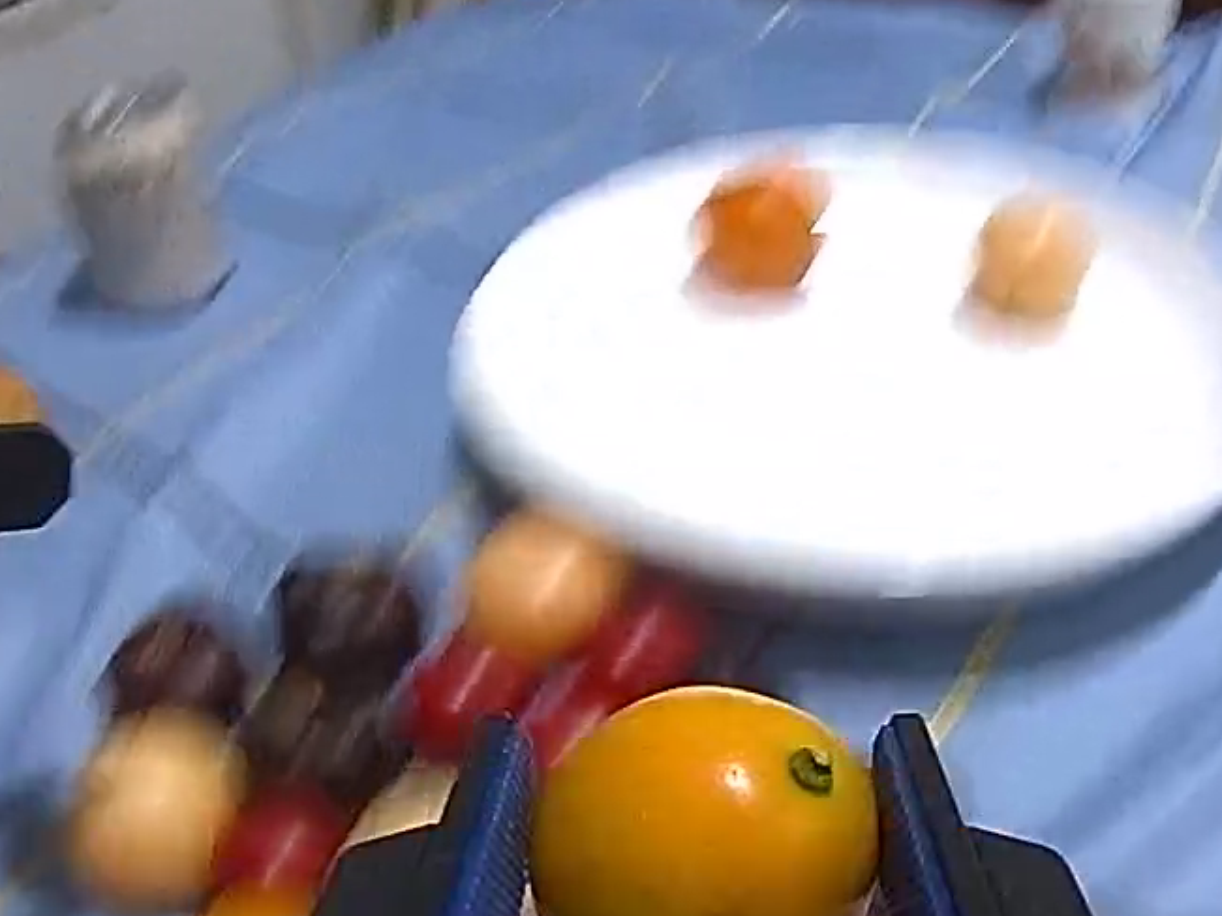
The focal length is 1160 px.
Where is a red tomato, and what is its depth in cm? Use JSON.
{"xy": [464, 680], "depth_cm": 25.4}
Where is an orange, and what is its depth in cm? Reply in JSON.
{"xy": [702, 839], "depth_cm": 10.6}
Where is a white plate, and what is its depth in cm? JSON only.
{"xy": [860, 434], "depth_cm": 34.9}
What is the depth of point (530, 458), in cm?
29.7
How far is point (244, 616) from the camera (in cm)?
30.6
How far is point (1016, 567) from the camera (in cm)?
25.6
